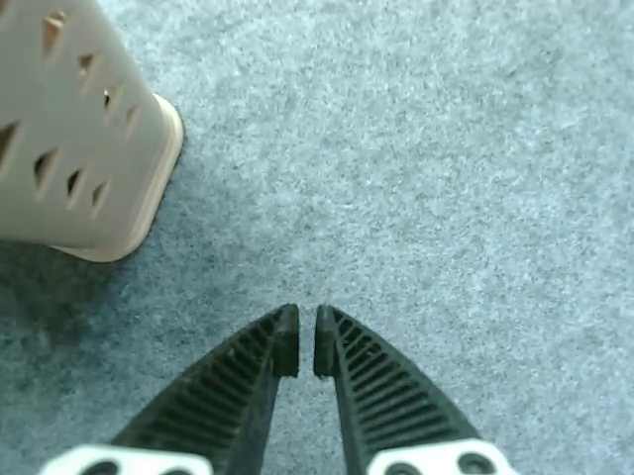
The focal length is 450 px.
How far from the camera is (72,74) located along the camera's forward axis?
0.106 meters

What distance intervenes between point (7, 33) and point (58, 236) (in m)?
0.065

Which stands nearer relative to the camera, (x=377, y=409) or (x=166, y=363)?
(x=377, y=409)

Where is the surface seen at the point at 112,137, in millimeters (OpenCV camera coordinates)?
(-65, -31, 135)

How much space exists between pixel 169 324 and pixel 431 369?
0.359 feet

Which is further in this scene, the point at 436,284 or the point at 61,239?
the point at 436,284

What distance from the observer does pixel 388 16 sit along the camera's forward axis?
0.669 ft

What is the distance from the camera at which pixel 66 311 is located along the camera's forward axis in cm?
17.7

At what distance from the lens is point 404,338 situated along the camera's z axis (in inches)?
7.42

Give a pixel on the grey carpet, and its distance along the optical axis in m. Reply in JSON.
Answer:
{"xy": [445, 149], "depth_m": 0.199}

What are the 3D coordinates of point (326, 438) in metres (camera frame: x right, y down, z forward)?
(0.000, 0.081, 0.181)

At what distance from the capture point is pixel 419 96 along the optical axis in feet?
0.658

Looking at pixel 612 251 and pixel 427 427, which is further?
pixel 612 251

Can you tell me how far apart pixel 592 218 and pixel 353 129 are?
0.378 ft

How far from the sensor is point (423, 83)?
0.202 meters

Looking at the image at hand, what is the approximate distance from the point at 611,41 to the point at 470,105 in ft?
0.262

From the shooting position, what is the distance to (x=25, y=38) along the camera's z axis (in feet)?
0.284

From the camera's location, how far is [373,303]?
0.189 meters
